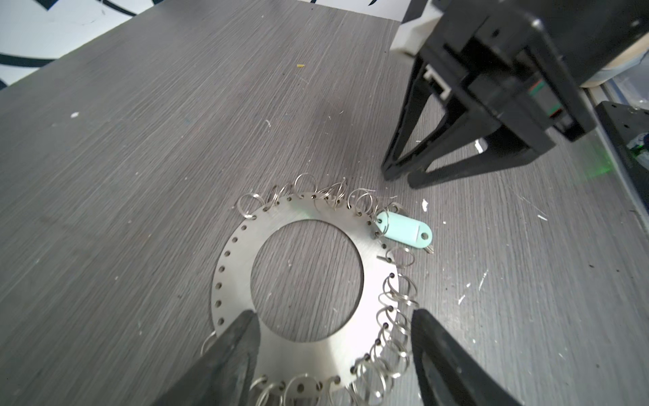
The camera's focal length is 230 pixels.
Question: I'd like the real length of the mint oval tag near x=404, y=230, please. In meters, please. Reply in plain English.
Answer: The longest side of the mint oval tag near x=404, y=230 is approximately 0.049 m.

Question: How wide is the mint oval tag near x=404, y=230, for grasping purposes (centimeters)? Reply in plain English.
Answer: A gripper closing on the mint oval tag near x=404, y=230 needs an opening of about 2.2 cm.

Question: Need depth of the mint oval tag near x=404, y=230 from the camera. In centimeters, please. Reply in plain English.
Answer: The mint oval tag near x=404, y=230 sits 19.2 cm from the camera.

